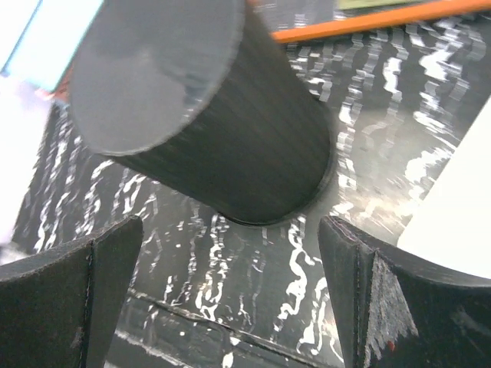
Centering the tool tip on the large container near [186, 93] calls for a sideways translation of 32 millimetres left.
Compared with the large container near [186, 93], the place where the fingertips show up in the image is lower.
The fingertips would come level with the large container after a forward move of 103 millimetres.
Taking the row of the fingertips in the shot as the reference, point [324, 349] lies below it.
